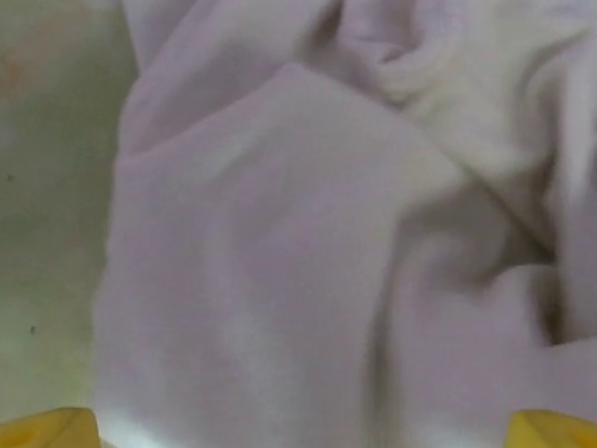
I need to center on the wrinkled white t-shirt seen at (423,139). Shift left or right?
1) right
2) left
1
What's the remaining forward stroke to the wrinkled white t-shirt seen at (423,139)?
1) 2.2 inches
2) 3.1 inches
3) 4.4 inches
2
